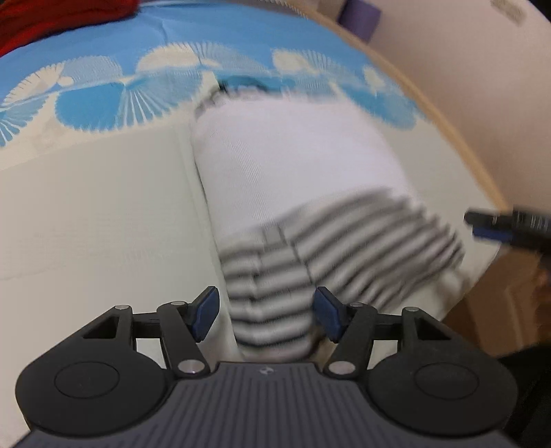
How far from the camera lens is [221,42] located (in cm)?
50.5

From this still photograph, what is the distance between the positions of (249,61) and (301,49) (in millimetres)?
238

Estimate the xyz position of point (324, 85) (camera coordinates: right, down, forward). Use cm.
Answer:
(12.7, -33.2, 51.6)

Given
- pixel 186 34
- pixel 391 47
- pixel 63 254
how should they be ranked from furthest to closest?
pixel 391 47 → pixel 186 34 → pixel 63 254

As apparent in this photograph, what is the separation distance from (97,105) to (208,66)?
0.773ft

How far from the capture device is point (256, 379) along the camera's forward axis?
0.183 feet

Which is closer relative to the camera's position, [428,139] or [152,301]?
[152,301]

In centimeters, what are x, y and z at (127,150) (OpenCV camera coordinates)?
(-18.1, -10.2, 28.0)

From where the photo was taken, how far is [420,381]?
0.05 meters

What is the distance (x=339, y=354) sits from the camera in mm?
66

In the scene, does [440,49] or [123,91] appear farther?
[440,49]

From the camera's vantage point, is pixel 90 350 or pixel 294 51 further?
pixel 294 51

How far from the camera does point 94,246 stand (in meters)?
0.21

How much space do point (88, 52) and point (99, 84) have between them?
0.20 meters

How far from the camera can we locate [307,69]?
0.54 meters

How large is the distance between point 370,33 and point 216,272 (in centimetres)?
145.6

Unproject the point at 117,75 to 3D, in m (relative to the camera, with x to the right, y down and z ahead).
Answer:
(-0.283, -0.286, 0.350)

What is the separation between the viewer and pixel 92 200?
0.23m

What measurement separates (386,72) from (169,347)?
0.96 meters

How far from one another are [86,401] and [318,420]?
53mm

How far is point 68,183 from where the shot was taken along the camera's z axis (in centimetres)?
23.2

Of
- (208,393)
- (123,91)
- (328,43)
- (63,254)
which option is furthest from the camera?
(328,43)

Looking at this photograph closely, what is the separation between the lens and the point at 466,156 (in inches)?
21.43
